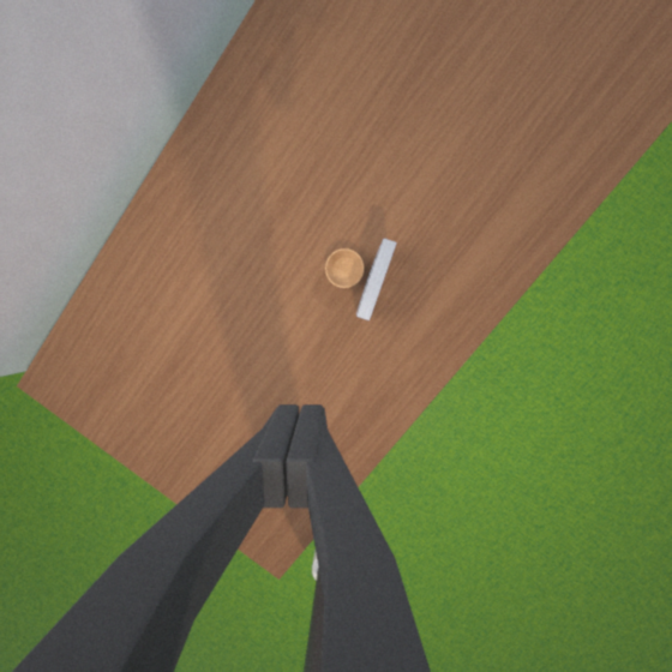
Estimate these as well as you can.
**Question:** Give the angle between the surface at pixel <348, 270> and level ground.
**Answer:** 1 degree

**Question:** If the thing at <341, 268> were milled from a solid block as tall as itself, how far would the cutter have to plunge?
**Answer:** 0.027 m

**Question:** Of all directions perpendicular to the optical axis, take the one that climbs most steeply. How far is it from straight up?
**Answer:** 83 degrees

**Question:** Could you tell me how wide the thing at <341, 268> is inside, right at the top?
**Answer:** 0.064 m

